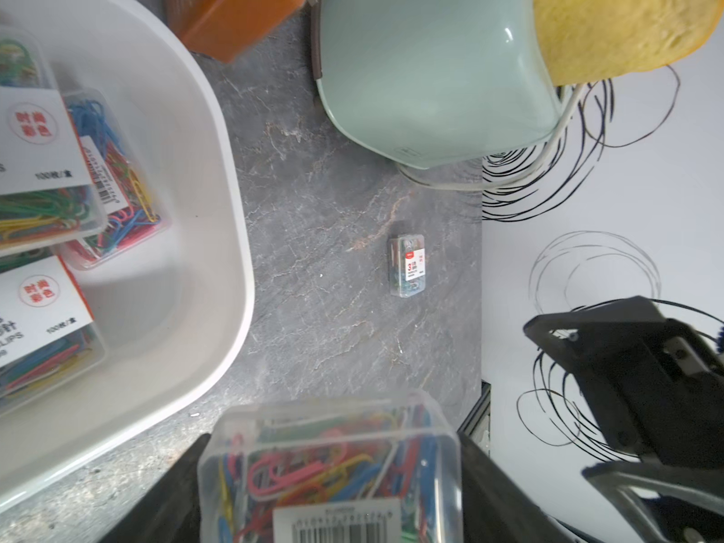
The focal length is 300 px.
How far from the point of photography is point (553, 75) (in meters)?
0.256

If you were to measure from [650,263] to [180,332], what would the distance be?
28.48 inches

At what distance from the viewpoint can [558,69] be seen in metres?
0.250

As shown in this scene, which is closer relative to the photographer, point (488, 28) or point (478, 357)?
point (488, 28)

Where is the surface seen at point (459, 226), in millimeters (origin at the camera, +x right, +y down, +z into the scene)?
(170, -74, 565)

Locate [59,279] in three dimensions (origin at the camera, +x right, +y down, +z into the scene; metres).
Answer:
(-0.136, 0.003, 0.122)

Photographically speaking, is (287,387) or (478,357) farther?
(478,357)

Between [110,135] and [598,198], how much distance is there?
719mm

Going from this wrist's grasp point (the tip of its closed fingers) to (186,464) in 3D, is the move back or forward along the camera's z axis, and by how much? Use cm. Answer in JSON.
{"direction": "back", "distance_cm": 3.1}

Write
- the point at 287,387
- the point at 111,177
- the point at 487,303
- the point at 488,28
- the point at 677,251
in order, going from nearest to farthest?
1. the point at 111,177
2. the point at 488,28
3. the point at 287,387
4. the point at 677,251
5. the point at 487,303

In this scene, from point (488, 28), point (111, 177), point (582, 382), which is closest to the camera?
point (111, 177)

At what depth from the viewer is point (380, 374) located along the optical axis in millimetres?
386

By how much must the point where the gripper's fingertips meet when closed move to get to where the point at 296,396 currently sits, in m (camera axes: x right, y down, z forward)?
(-0.052, 0.057, 0.182)

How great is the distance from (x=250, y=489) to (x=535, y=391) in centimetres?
78.8

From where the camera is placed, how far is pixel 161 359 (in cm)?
15.5

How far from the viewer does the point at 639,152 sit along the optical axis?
562 mm

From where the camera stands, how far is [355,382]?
34.6 cm

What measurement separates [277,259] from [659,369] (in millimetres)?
265

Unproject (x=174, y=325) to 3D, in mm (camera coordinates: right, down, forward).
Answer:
(-116, 31, 175)

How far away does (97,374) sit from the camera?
0.466 ft

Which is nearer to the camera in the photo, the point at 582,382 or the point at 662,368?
the point at 662,368

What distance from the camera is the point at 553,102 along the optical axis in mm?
264

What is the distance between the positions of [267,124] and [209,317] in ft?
0.498

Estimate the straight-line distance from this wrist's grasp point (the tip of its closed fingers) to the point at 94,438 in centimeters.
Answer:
9.9

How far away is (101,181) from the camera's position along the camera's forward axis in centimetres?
13.1

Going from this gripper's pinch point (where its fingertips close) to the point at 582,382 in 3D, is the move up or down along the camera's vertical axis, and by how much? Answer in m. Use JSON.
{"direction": "down", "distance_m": 0.023}

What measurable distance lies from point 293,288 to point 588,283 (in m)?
0.606
